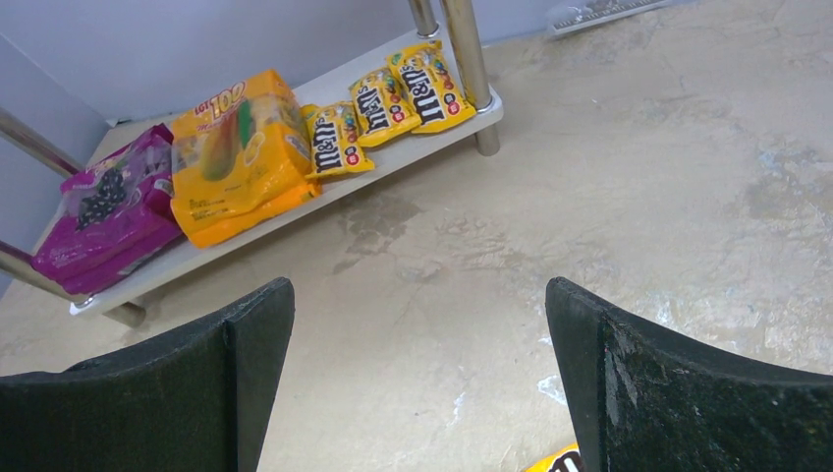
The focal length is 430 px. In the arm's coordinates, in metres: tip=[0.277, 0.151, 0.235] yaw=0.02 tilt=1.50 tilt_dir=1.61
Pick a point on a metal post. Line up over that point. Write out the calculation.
Metal post: at (467, 60)
Going straight down, the gripper lands at: (508, 423)
Offset right in the image ~ 0.013 m, after correcting for the viewing angle (in raw pixels, the point is left of the landing spot)
Offset up in the image ~ 0.276 m
Image right, in the arm's axes = (cos(yaw), sin(yaw)) = (cos(0.02), sin(0.02)) = (1.000, 0.020)
Image up, in the arm's axes = (-sin(yaw), cos(yaw)) = (-0.020, 1.000)
Move = offset right * image right + offset up * image up = 0.013 * (1.000, 0.020) + 0.276 * (-0.020, 1.000) = (0.007, 0.276) m
New position = tip + move = (0.277, 0.151) + (0.007, 0.276) = (0.284, 0.427) m
Length of the move = sqrt(0.007**2 + 0.276**2) = 0.276 m
Lined up before the move (within 0.02 m)? 0.276 >= 0.02, so no
